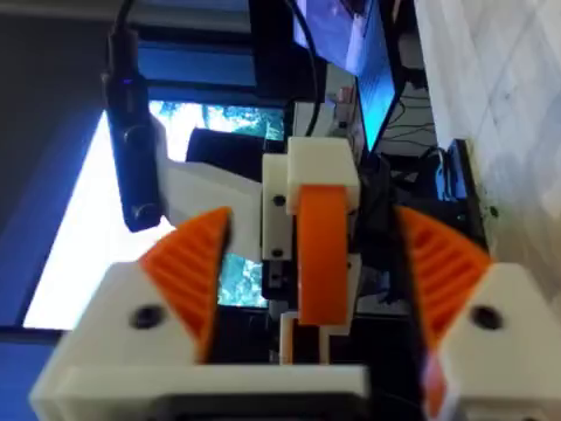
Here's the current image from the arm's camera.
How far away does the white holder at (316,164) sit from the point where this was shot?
around 203 millimetres
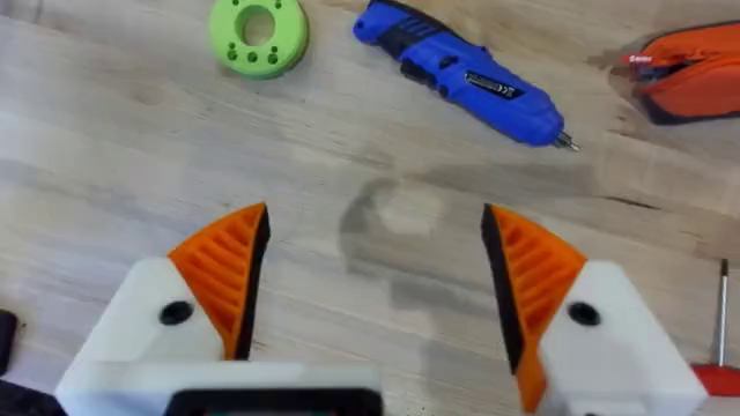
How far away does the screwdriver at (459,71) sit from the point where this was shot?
around 360 millimetres
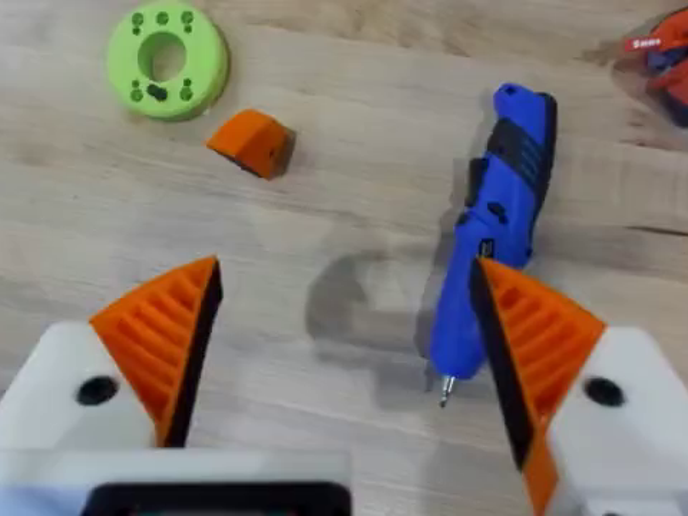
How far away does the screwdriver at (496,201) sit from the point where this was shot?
around 348 millimetres
